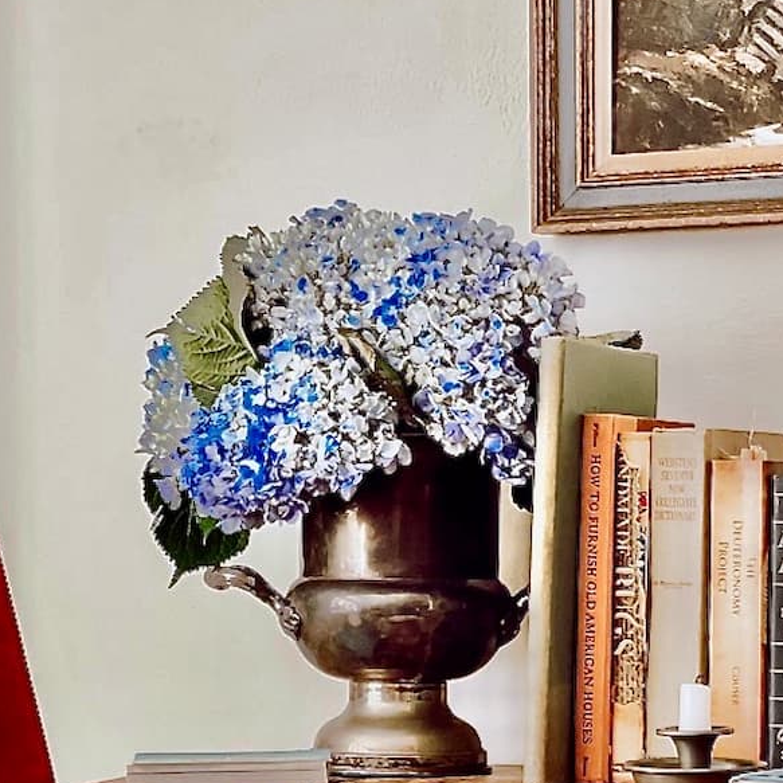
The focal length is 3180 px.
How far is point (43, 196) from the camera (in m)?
2.670
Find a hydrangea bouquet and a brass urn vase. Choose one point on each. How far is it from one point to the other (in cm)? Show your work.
Hydrangea bouquet: pixel (343, 367), depth ≈ 217.6 cm
Brass urn vase: pixel (400, 610), depth ≈ 224.1 cm
Difference across the image ≈ 16.8 cm
Depth difference = 224.1 - 217.6 = 6.5 cm
Distance = √(difference across the image² + depth difference²) = √(16.8² + 6.5²) = 18.0 cm
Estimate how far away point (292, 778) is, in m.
2.181
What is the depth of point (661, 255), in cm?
249.9
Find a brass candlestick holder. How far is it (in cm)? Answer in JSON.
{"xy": [688, 768], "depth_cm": 211.8}
